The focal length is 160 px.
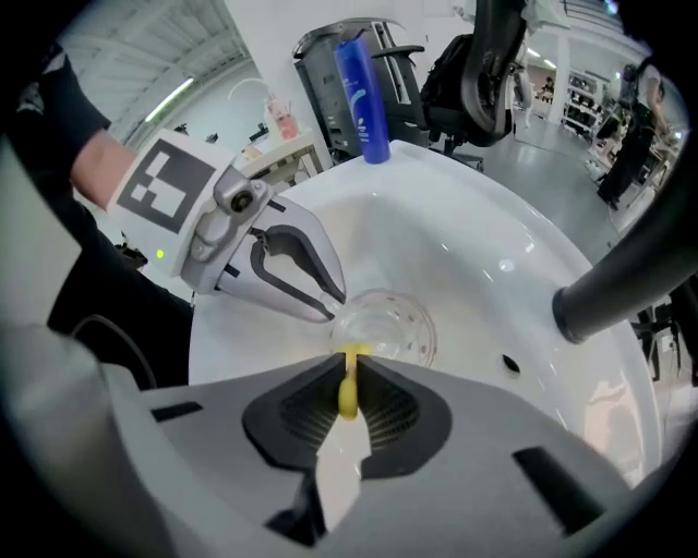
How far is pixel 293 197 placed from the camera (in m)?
0.249

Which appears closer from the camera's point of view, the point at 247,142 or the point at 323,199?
the point at 323,199

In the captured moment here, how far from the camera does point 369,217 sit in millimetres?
209

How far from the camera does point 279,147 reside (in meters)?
0.507

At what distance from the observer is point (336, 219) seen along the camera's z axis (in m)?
0.223

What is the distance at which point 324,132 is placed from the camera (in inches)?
44.83

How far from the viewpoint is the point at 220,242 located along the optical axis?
0.323 ft

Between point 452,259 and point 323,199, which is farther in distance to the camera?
point 323,199

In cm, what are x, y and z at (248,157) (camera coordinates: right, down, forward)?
(-57.4, -63.7, 70.5)

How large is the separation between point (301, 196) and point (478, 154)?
1.350 m

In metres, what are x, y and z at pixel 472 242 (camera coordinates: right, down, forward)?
(0.109, -0.027, 0.126)

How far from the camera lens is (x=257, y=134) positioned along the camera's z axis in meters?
1.632

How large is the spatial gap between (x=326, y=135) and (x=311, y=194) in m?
1.379

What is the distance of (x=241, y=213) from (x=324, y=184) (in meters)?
0.176

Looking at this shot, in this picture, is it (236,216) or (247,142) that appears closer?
(236,216)

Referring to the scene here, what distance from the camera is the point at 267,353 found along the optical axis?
179mm

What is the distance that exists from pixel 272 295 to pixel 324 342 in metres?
0.099
